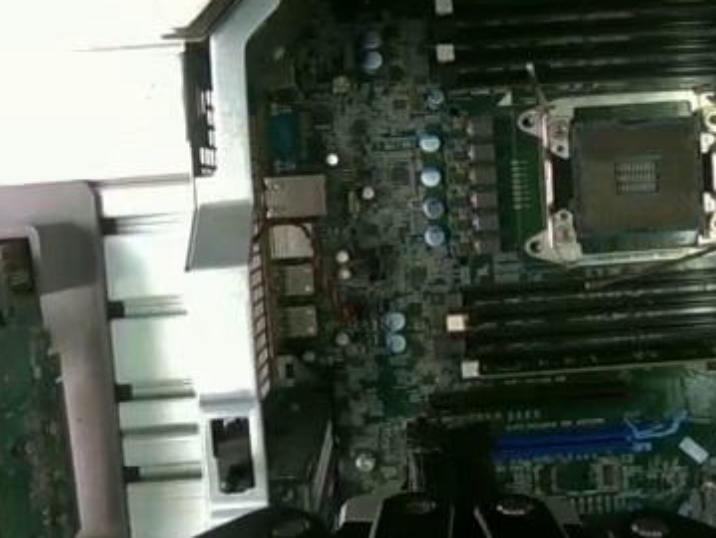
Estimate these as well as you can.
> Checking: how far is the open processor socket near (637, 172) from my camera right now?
Roughly 34.2 cm from the viewpoint.
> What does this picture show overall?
It shows the inside of an opened computer, with a green motherboard beside a pale metal case and dark gripper fingers at the bottom edge.
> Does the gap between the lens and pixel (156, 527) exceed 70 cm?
No
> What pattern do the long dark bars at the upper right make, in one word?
Stripes
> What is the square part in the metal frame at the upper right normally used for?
Holding a computer's processor
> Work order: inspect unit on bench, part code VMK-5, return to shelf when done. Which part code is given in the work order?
The part code is VMK-5.
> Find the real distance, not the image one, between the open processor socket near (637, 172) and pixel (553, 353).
Looks like 8.9 cm.
